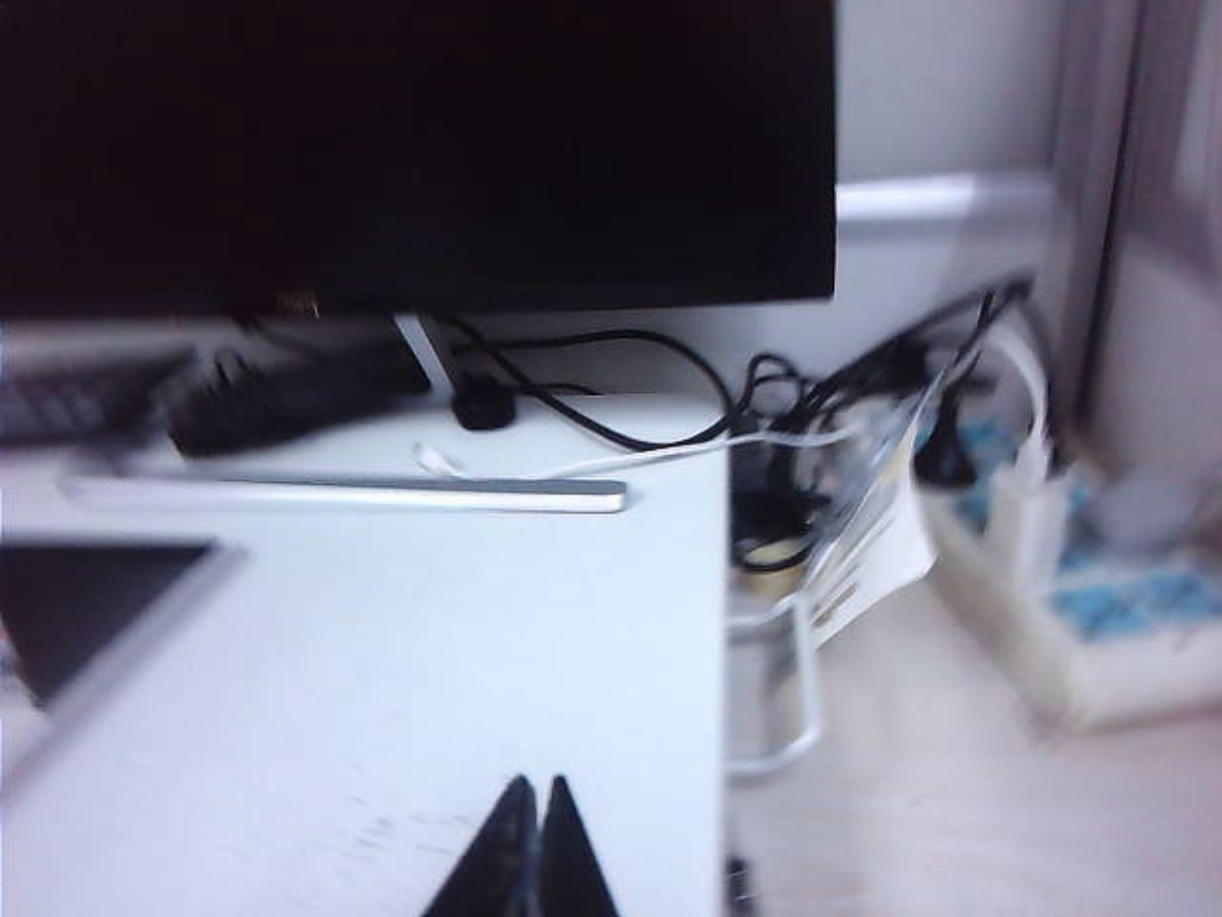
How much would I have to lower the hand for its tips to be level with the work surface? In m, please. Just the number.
0.123

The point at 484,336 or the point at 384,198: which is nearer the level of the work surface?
point at 484,336

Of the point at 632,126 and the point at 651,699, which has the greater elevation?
point at 632,126

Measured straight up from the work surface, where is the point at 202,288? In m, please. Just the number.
0.094

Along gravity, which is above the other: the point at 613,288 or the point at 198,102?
point at 198,102

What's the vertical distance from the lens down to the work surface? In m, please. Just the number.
0.196

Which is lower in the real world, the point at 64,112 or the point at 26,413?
point at 26,413

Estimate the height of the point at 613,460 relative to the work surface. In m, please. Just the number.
0.000

